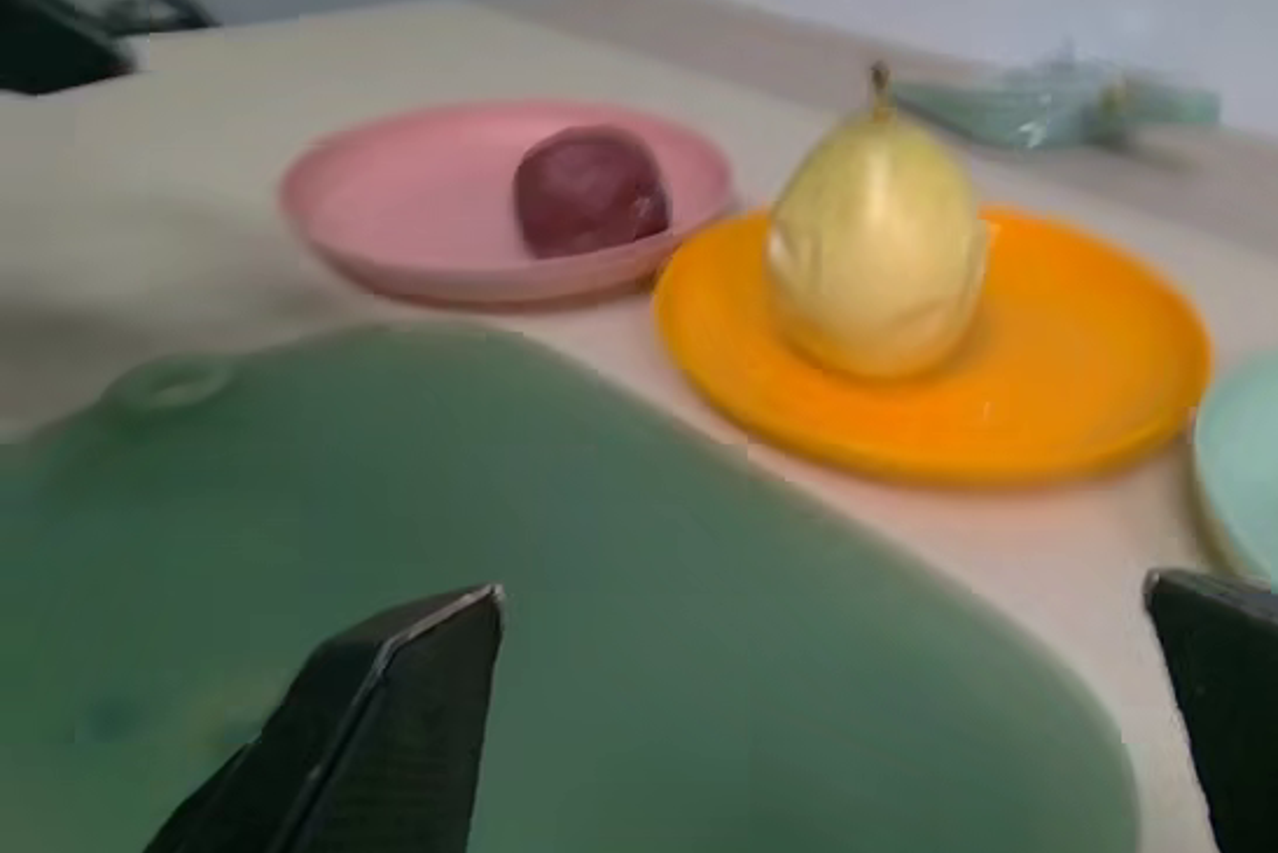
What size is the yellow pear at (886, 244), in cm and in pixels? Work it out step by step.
Real span ~ 7.7 cm
Endpoints: (805, 351), (954, 156)
Span in the image = sqrt((954 - 805)**2 + (351 - 156)**2) = 245 px
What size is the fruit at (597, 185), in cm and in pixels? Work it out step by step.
Real span ~ 5.8 cm
Endpoints: (514, 207), (659, 170)
Span in the image = sqrt((659 - 514)**2 + (207 - 170)**2) = 150 px
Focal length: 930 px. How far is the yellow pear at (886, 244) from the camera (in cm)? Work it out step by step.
Depth = focal length * real span / span in the image = 930 * 7.7 / 245 = 29.2 cm
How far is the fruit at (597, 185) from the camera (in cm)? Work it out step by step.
Depth = focal length * real span / span in the image = 930 * 5.8 / 150 = 36.0 cm
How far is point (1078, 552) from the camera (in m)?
0.26
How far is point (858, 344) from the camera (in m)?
0.30
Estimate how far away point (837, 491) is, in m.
0.28
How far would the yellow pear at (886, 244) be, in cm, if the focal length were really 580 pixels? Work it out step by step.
Depth = focal length * real span / span in the image = 580 * 7.7 / 245 = 18.2 cm
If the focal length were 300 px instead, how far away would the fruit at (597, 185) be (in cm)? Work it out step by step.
Depth = focal length * real span / span in the image = 300 * 5.8 / 150 = 11.6 cm
